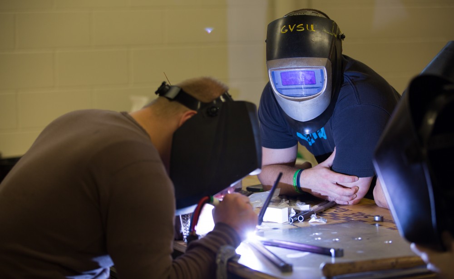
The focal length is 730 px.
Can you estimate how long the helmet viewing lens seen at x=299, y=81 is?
0.16 metres.
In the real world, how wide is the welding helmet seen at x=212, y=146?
0.21 metres.
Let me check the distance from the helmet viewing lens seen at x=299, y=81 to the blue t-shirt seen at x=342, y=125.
0.18 metres.
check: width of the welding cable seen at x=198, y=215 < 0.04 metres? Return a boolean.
True
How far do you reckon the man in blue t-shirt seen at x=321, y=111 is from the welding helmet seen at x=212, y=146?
0.61 metres.
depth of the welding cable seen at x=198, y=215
1.69 metres.
